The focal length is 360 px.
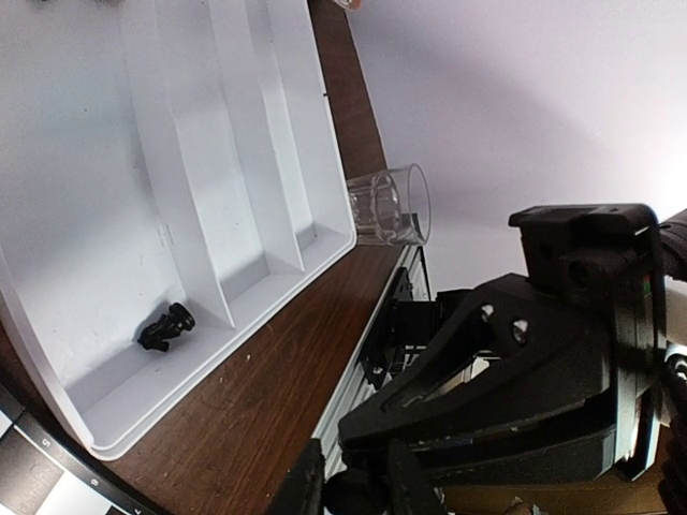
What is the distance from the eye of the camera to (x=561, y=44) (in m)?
0.39

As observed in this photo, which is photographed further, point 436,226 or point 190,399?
point 436,226

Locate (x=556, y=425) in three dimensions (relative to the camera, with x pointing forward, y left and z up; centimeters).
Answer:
(8.9, -6.0, -4.6)

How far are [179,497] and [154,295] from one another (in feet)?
0.42

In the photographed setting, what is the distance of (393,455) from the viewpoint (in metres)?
0.08

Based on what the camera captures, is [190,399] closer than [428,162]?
Yes

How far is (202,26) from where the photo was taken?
0.20 meters

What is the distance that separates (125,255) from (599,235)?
7.92 inches

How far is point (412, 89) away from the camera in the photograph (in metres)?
0.51

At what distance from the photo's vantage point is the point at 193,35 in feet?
0.64

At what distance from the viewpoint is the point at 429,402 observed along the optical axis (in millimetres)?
94

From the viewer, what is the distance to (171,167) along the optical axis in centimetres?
16.5

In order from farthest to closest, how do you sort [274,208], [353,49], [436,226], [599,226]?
[436,226], [353,49], [274,208], [599,226]

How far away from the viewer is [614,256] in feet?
0.25

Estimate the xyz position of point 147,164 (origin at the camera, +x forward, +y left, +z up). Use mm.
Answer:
(171, 113, 57)

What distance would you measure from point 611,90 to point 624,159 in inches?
4.20

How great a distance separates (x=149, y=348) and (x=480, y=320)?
15.9cm
